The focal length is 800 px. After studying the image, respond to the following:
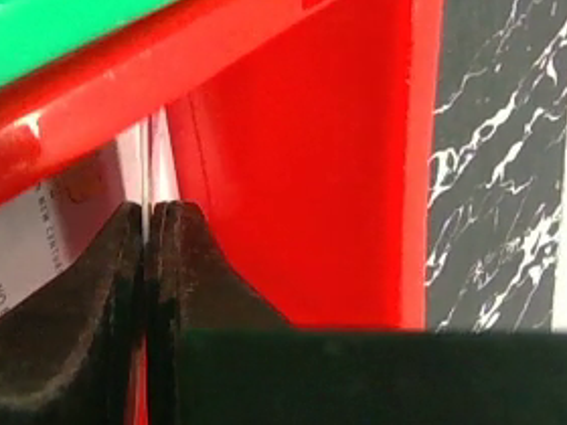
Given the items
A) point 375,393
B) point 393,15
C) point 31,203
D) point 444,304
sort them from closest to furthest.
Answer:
1. point 375,393
2. point 393,15
3. point 31,203
4. point 444,304

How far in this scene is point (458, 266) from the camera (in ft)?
1.365

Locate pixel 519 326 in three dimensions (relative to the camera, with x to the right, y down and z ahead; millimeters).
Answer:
(147, 71, 532)

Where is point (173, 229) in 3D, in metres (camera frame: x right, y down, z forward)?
(-0.018, 0.003, 0.126)

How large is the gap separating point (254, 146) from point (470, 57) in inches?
7.57

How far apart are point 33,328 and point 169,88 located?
0.105ft

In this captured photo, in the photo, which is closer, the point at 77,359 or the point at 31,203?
the point at 77,359

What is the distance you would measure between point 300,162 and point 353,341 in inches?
5.35

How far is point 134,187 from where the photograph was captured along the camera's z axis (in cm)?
16.6

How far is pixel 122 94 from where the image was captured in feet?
0.294

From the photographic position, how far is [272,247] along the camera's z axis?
0.627ft

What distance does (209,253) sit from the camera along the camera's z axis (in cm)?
11.6

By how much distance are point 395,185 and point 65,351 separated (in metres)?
0.090

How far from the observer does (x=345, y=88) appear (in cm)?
15.1

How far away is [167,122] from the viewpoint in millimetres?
192

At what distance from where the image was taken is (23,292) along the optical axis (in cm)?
18.3

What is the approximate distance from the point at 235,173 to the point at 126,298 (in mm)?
80

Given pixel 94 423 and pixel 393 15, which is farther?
pixel 393 15

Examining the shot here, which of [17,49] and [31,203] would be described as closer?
[17,49]

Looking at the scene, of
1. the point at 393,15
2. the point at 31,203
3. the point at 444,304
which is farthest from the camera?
the point at 444,304

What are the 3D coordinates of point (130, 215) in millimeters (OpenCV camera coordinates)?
(-27, 0, 137)

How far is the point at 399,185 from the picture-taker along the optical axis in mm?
156
